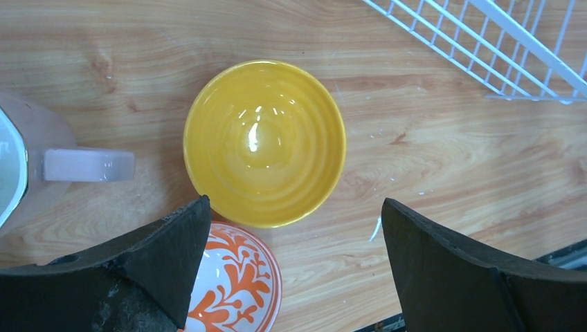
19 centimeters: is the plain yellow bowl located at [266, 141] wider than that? no
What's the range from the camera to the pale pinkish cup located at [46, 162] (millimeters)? 134 millimeters
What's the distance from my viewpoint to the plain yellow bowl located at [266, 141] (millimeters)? 256 millimeters
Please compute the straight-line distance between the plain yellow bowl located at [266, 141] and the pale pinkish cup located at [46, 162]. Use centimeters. 15 centimeters
